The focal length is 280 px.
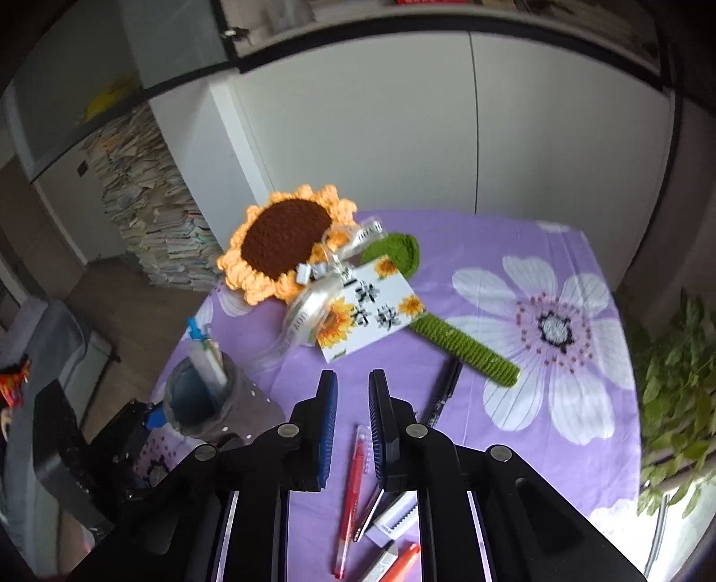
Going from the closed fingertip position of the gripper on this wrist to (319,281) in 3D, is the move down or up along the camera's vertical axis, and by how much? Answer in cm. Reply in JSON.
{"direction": "up", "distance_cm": 6.1}

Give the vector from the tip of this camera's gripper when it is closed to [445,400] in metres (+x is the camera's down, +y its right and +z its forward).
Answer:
(0.046, 0.077, 0.094)

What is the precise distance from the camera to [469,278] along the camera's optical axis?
314 millimetres

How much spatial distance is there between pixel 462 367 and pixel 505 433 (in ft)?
0.251

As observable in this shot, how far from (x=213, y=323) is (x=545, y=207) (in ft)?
2.352

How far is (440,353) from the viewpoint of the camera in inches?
10.27

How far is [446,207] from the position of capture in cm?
60.5

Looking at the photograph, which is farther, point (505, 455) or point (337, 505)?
point (337, 505)

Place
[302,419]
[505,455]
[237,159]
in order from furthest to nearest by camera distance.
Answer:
[237,159]
[302,419]
[505,455]

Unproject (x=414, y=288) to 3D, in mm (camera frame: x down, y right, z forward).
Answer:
(-21, 69, 319)

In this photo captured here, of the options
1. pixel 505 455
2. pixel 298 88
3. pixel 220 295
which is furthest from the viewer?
pixel 298 88

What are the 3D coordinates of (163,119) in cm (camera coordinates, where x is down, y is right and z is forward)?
(-49.0, -50.5, 46.7)

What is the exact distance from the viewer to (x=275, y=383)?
0.273m

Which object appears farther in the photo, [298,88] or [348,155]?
[348,155]

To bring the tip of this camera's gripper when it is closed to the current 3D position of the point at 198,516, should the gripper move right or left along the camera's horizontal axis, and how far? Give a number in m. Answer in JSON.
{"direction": "left", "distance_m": 0.035}

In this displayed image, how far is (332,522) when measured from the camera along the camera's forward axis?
6.91 inches

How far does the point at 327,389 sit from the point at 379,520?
0.484ft

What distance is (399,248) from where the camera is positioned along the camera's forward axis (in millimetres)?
342

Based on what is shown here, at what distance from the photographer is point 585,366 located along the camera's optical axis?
0.683 ft

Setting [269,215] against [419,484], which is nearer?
[419,484]

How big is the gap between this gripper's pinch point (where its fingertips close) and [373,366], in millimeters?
139

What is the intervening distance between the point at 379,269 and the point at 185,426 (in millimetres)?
241

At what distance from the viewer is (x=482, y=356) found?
0.229m

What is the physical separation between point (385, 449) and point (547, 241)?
1.308ft

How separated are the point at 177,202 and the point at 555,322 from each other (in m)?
1.126

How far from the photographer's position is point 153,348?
1.060 meters

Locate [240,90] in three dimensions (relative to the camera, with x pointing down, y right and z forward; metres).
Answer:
(-0.503, -0.267, 0.455)
